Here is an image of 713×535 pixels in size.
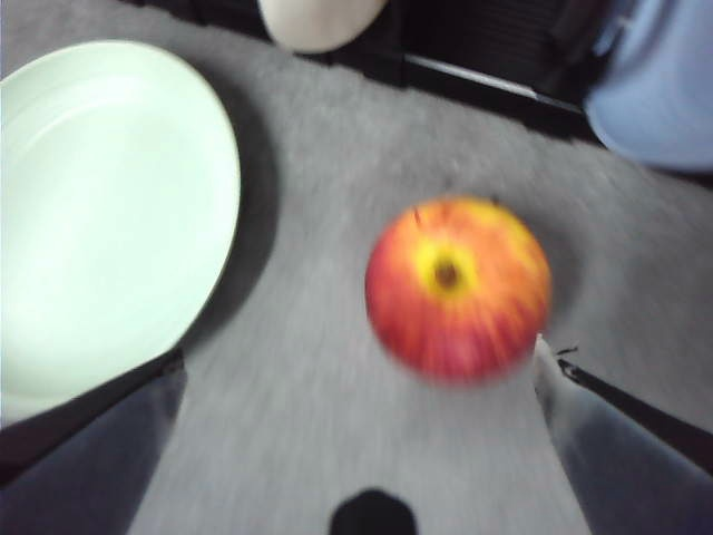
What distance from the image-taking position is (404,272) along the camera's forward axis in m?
0.189

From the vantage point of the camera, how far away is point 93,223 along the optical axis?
0.938 feet

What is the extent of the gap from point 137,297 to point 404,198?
0.150 metres

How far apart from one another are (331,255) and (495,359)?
0.109m

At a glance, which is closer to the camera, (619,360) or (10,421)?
(619,360)

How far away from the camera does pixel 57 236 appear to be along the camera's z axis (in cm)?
28.9

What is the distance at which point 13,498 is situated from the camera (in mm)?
73

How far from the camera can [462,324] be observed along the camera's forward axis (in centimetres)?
17.9

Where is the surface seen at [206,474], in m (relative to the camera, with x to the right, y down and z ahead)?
(-0.077, 0.101, 0.245)

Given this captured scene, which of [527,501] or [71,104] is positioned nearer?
[527,501]

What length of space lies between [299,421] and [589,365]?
5.33 inches

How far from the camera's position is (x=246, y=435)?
0.245 m

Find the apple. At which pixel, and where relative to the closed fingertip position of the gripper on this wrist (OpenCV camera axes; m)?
(458,287), offset (0.034, -0.018, 0.048)

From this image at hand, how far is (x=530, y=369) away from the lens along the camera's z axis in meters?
0.226

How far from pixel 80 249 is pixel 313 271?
0.446 ft

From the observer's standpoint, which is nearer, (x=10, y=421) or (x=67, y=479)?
(x=67, y=479)

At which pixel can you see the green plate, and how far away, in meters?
[100,212], 0.287 meters

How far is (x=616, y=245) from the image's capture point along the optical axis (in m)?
0.230

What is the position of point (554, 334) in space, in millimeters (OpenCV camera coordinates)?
(85, 31, 227)
